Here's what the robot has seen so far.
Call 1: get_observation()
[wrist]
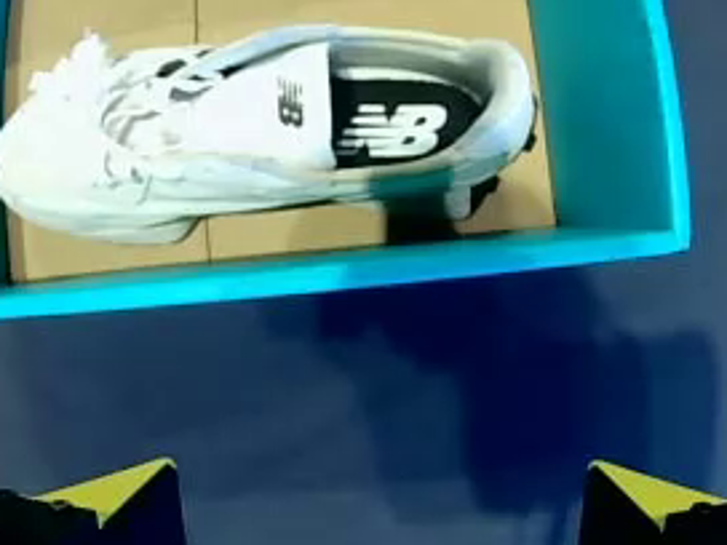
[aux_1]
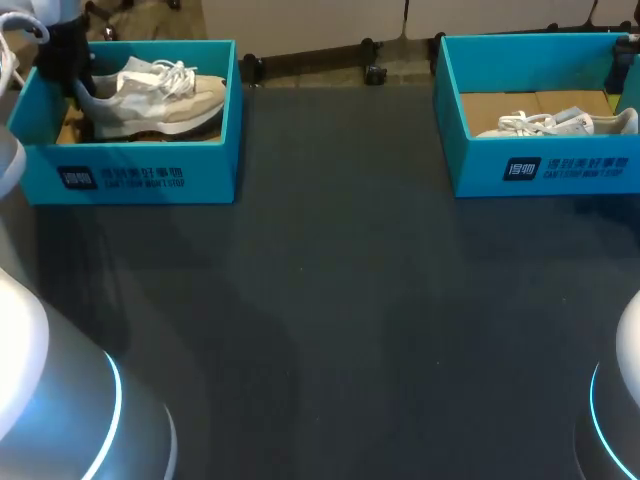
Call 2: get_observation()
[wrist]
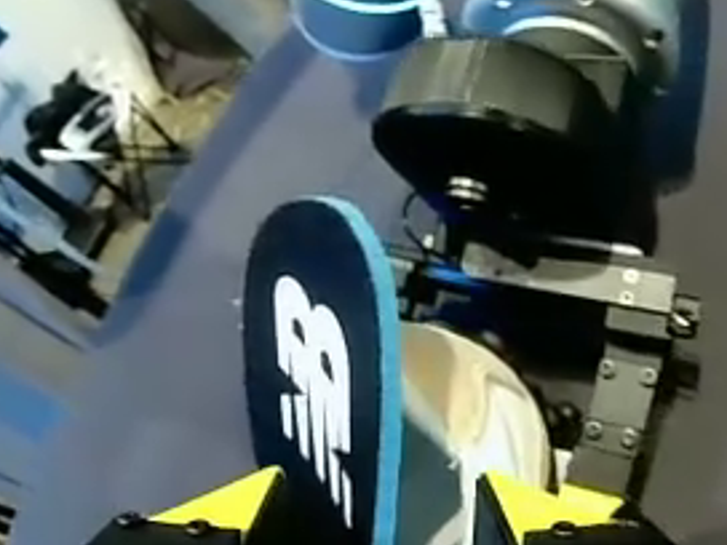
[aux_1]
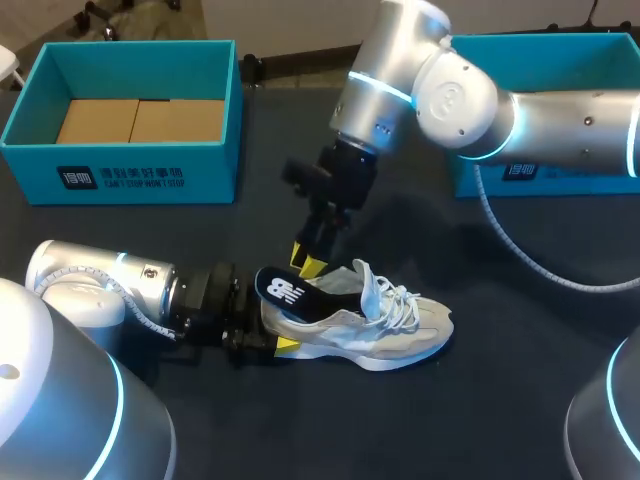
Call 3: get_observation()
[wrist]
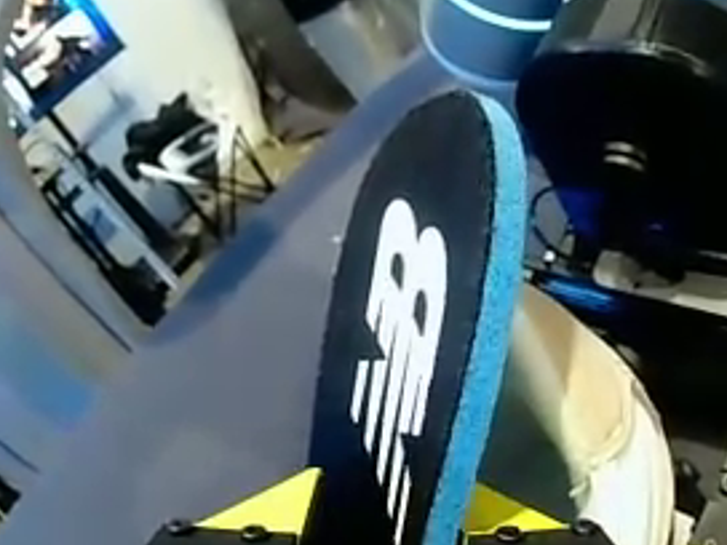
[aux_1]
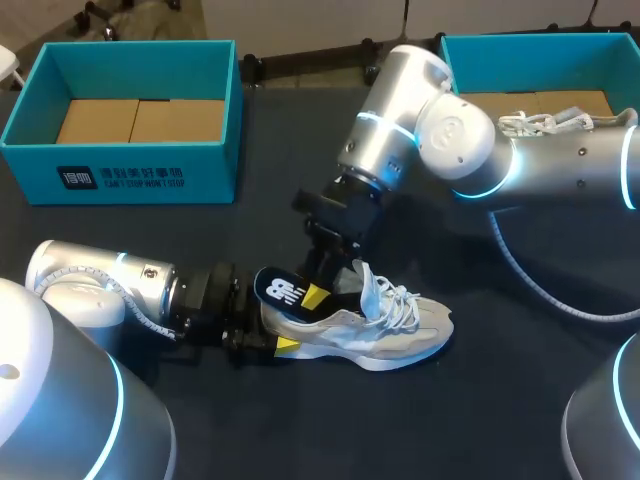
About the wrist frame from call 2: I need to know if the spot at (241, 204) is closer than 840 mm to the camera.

Yes

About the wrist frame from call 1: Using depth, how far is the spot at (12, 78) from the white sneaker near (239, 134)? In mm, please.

Best guess: 223 mm.

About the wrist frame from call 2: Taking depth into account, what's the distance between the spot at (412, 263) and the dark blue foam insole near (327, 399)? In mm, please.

Roughly 109 mm.

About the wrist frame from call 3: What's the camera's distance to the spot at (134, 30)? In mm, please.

Estimated at 2538 mm.

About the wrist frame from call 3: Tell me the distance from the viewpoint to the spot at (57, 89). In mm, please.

Close to 2207 mm.

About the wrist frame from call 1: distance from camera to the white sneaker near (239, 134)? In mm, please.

It's roughly 223 mm from the lens.

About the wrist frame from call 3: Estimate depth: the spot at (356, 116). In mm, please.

That's 545 mm.

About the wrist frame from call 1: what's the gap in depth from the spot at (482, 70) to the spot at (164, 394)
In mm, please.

112 mm.

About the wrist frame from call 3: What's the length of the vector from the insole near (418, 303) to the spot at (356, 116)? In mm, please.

roughly 481 mm

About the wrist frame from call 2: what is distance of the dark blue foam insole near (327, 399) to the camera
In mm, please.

It's roughly 117 mm from the lens.

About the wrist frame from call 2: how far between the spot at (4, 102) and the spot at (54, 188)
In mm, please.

Approximately 528 mm.

